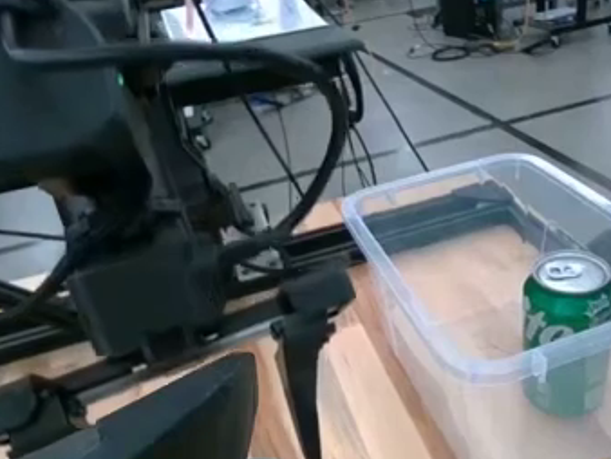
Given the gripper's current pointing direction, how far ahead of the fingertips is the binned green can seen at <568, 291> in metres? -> That'd be 0.280m.
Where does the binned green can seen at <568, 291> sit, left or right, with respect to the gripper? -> Pretty sure it's right.
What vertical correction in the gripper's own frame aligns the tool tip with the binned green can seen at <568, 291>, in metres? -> Move 0.093m down.
